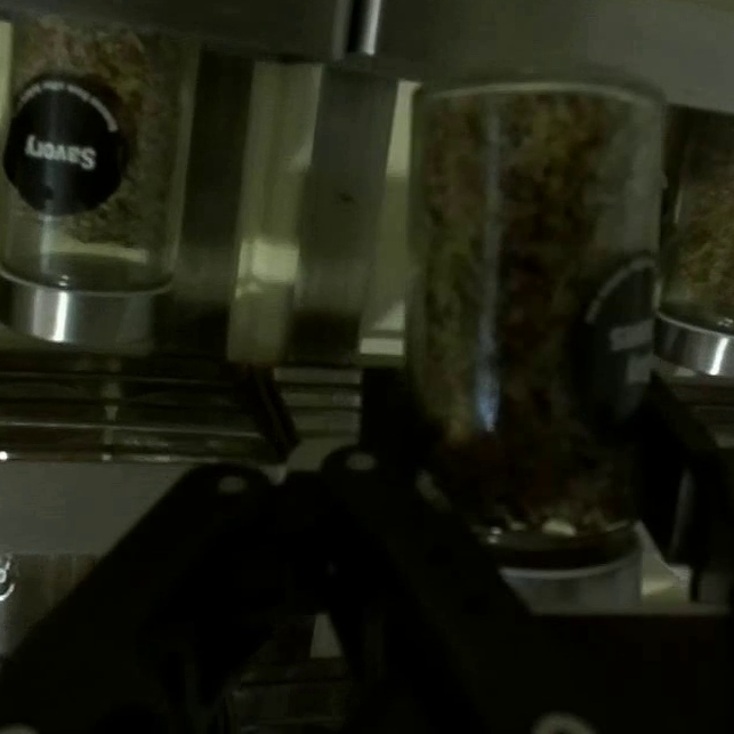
How broad is the silver-lidded spice jar at pixel column 535, row 147? No need to be exact. Reply in plain English.
Answer:
Probably around 4 cm.
What is the length of the silver-lidded spice jar at pixel column 535, row 147 at its widest or tallest, whichever is longer? No need to be exact. Reply in plain English.
Answer:
About 8 cm.
